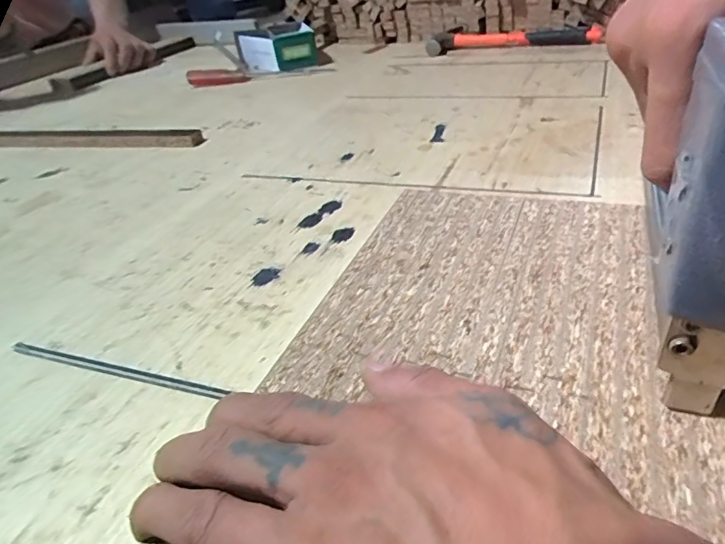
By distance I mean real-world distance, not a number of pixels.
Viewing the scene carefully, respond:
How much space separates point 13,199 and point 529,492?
536mm

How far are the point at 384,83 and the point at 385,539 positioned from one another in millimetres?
665

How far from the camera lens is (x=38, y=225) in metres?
0.44

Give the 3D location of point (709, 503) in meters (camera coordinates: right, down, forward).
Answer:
(0.112, 0.074, 0.155)

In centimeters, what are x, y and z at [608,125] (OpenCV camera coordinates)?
(23.7, -14.1, 47.1)

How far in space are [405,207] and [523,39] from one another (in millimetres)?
578

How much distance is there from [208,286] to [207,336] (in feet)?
0.17

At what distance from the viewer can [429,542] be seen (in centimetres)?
12.4

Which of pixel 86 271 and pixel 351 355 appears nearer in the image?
pixel 351 355

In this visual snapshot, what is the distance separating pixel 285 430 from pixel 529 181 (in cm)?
29.9

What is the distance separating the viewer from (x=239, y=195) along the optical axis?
446 mm

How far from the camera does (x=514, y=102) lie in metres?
0.55

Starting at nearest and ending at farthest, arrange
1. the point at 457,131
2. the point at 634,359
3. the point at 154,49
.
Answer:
the point at 634,359 → the point at 457,131 → the point at 154,49

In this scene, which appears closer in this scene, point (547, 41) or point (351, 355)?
point (351, 355)

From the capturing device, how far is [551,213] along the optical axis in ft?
1.02

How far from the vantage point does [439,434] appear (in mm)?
148

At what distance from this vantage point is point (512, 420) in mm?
149

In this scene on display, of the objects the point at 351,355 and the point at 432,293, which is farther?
the point at 432,293

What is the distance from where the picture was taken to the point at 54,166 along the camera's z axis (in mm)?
565

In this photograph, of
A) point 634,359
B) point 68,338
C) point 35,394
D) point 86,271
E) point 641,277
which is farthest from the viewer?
point 86,271

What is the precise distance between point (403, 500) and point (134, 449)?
0.502 feet

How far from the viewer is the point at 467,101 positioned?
0.58 m

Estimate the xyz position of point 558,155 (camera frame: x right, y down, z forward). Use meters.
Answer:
(0.172, -0.102, 0.430)
